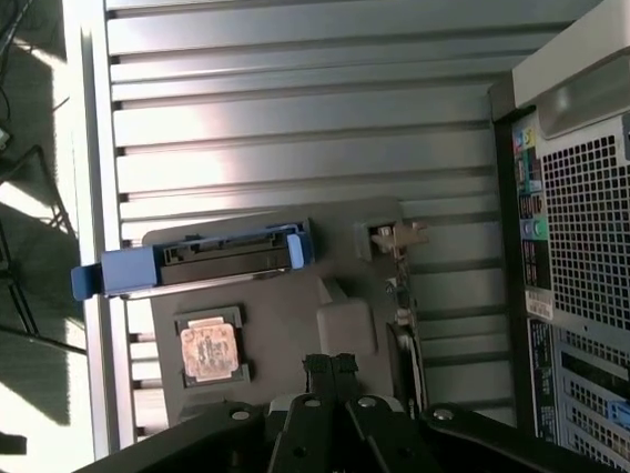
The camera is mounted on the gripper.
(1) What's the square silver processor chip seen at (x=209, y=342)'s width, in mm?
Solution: 44mm
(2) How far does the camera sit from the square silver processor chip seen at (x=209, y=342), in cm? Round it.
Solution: 35cm
